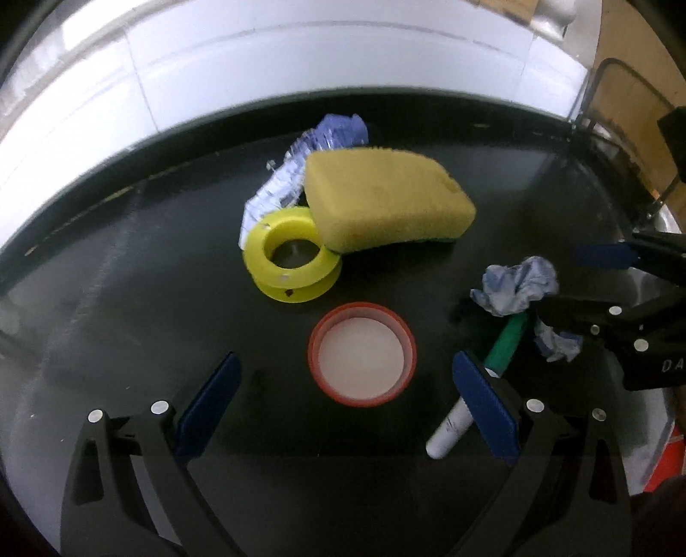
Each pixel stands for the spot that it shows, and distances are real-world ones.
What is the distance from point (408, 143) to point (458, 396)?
225mm

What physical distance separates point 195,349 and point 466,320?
15.9 centimetres

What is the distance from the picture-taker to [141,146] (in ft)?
0.581

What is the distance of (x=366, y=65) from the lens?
0.198 meters

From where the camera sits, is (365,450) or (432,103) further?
(432,103)

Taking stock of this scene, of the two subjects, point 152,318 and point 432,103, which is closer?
point 152,318

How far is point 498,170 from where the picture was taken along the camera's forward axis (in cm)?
22.2

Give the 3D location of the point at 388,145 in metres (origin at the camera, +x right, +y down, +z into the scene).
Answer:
(0.042, -0.126, 0.226)

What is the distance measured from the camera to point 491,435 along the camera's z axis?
6.8 cm

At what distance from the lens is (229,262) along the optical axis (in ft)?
0.520

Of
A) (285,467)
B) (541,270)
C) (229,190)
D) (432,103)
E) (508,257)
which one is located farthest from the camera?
(432,103)

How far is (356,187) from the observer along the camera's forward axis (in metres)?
0.132

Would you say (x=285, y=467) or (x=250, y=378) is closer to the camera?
(x=285, y=467)

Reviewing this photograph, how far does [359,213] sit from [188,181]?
0.586 feet

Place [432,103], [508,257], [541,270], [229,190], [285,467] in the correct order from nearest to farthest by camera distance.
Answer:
1. [285,467]
2. [541,270]
3. [508,257]
4. [229,190]
5. [432,103]

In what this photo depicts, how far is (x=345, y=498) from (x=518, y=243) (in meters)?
0.208

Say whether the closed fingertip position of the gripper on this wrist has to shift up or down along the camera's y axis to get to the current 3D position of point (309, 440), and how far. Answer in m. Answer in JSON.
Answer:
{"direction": "down", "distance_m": 0.044}

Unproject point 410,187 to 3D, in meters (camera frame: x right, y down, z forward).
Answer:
(0.038, -0.052, 0.142)

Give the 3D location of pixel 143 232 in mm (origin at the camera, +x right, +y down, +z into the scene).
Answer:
(-167, -39, 171)

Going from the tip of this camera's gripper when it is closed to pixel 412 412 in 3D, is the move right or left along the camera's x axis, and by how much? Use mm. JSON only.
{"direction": "right", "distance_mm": 35}

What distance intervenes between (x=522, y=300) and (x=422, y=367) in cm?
6.8

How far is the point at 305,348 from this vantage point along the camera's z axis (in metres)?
0.134

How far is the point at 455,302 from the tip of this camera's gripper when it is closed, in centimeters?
7.3

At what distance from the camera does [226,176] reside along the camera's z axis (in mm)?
201

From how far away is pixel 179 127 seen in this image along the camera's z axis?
186 millimetres

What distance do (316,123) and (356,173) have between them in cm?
13.8

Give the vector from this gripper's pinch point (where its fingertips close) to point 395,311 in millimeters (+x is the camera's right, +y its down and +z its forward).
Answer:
(29, -16, 15)
